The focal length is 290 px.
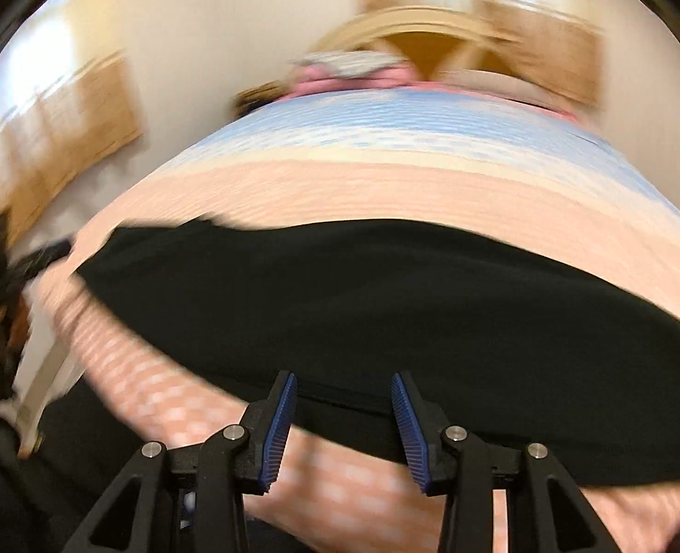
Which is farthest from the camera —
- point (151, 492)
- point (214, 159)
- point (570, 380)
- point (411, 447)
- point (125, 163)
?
point (125, 163)

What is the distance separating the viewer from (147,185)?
0.577 m

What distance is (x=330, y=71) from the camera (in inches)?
46.91

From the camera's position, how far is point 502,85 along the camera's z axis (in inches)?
42.12

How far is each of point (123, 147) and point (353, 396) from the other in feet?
5.643

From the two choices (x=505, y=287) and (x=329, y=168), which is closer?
(x=505, y=287)

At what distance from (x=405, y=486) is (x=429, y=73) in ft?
6.290

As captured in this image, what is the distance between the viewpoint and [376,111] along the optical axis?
0.692 meters

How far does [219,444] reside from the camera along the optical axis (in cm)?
6.5

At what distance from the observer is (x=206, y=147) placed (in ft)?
2.334

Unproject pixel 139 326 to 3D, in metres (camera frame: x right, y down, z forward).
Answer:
(-0.160, 0.035, 0.188)

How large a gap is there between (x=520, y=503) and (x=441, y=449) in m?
0.029

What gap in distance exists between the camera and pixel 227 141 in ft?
2.269

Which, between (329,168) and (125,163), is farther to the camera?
(125,163)

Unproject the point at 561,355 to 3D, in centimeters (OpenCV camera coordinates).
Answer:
(12.6, 4.0, 12.4)

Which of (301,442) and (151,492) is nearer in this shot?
(151,492)

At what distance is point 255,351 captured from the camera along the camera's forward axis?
0.507ft

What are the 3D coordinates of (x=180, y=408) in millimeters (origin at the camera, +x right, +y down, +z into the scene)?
(-92, 73, 135)

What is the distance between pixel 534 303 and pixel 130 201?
0.729m

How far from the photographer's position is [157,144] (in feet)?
4.362

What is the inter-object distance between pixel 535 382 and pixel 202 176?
1.928ft

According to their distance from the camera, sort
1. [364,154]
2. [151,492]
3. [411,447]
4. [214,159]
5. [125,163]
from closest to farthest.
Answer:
[151,492], [411,447], [364,154], [214,159], [125,163]

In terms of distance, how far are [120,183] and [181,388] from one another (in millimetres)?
1598
